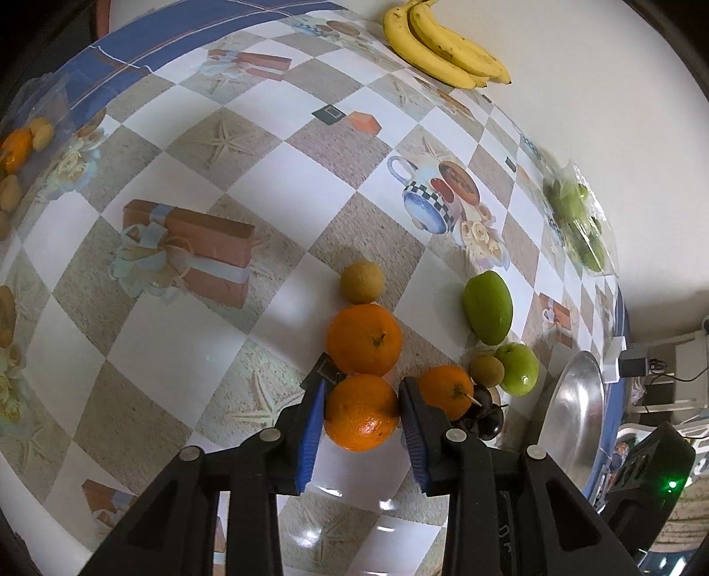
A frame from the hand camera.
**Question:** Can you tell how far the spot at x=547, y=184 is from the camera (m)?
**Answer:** 0.326 metres

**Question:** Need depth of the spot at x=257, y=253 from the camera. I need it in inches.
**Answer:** 5.8 inches

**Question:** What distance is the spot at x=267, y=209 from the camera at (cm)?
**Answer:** 15.3 centimetres

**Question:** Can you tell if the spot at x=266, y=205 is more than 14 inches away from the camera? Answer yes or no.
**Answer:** No

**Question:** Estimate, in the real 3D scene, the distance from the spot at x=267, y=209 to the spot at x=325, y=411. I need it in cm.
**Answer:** 12.2 centimetres

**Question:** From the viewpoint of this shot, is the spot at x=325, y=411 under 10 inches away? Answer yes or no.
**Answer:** Yes

